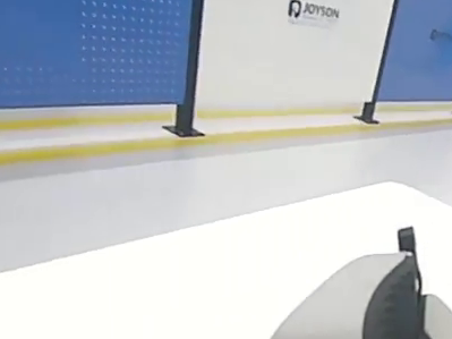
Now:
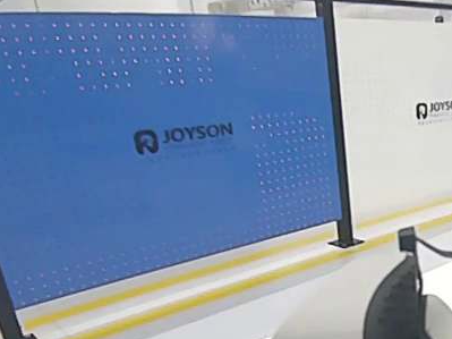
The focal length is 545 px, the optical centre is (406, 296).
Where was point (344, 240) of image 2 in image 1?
[182, 128]
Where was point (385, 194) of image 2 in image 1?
[236, 88]
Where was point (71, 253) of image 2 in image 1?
out of view
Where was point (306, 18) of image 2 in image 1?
out of view
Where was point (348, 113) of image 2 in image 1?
out of view
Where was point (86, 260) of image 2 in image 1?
out of view
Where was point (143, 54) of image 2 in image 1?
out of view
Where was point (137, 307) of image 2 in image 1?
out of view
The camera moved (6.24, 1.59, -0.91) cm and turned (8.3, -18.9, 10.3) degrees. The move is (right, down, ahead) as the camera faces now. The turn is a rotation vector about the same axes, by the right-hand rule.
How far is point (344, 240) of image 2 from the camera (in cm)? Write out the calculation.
Match in image 1: (182, 128)
Lens distortion: too large to triangulate
Estimated depth ≈ 269.1 cm
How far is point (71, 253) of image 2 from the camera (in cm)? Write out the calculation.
Match in image 1: out of view, so can't triangulate
Estimated depth ≈ 186.5 cm
